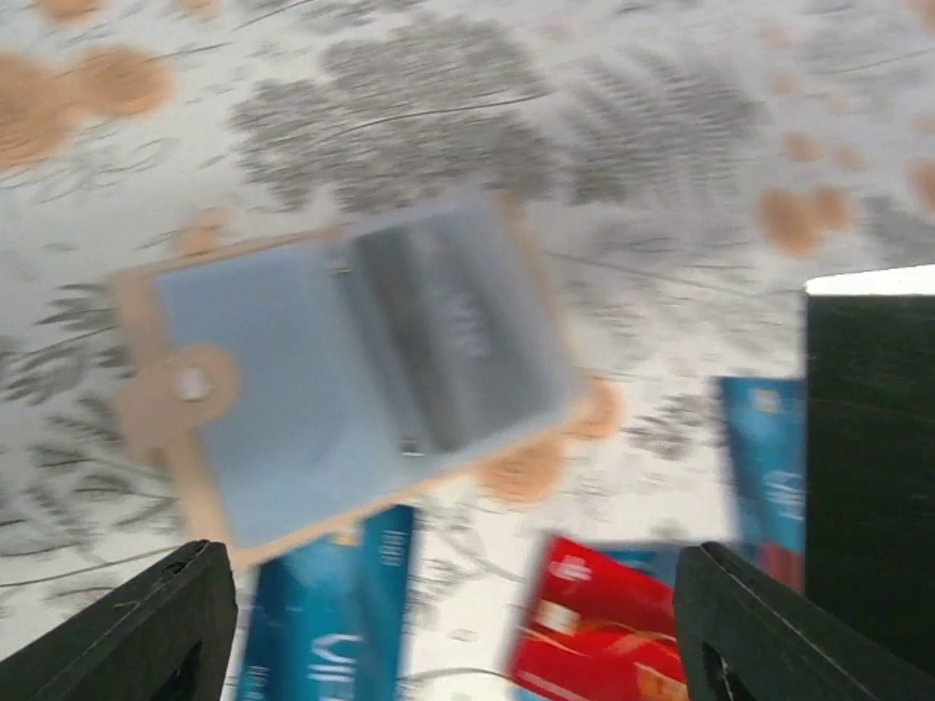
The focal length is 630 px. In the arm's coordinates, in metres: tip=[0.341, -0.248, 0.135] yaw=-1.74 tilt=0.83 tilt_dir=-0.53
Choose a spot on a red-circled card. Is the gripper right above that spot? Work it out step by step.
Red-circled card: at (595, 653)
Spot straight below the gripper: (317, 570)
Gap right in the picture ≈ 0.102 m
Gap up in the picture ≈ -0.029 m
Picture right, in the arm's axes = (cos(yaw), sin(yaw)) = (cos(-1.74), sin(-1.74)) = (-0.168, -0.986)
Picture up, in the arm's axes = (-sin(yaw), cos(yaw)) = (0.986, -0.168)
Move = gap right × picture right + gap up × picture up = 0.102 × (-0.168, -0.986) + (-0.029) × (0.986, -0.168) = (-0.046, -0.096) m
Goal = tip + move = (0.341, -0.248) + (-0.046, -0.096) = (0.295, -0.344) m
Distance to move = √((-0.046)² + (-0.096)²) = 0.106 m
Lined up (within 0.02 m)? 0.106 ≥ 0.02, so no
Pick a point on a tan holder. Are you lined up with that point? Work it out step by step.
Tan holder: at (177, 395)
Spot straight below the gripper: (317, 570)
Gap right in the picture ≈ -0.050 m
Gap up in the picture ≈ 0.055 m
Picture right, in the arm's axes = (cos(yaw), sin(yaw)) = (cos(-1.74), sin(-1.74)) = (-0.168, -0.986)
Picture up, in the arm's axes = (-sin(yaw), cos(yaw)) = (0.986, -0.168)
Move = gap right × picture right + gap up × picture up = -0.050 × (-0.168, -0.986) + 0.055 × (0.986, -0.168) = (0.063, 0.040) m
Goal = tip + move = (0.341, -0.248) + (0.063, 0.040) = (0.404, -0.208) m
Distance to move = √(0.063² + 0.040²) = 0.075 m
Lined up (within 0.02 m)? 0.075 ≥ 0.02, so no
